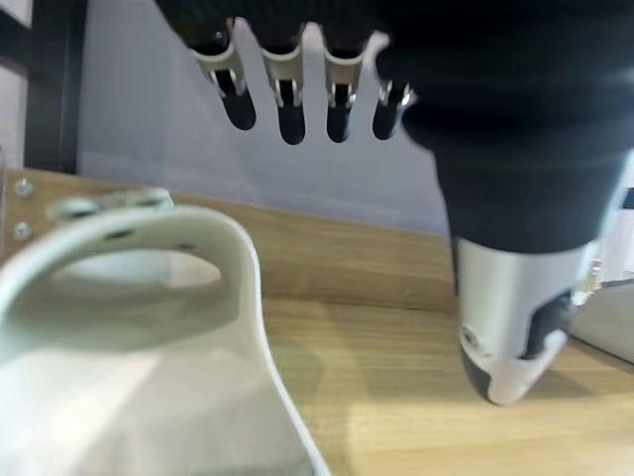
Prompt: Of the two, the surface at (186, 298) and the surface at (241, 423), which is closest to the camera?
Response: The surface at (241, 423)

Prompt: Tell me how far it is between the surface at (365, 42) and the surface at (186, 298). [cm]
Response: 12.7 centimetres

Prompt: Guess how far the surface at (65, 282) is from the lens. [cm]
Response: 12.2 centimetres

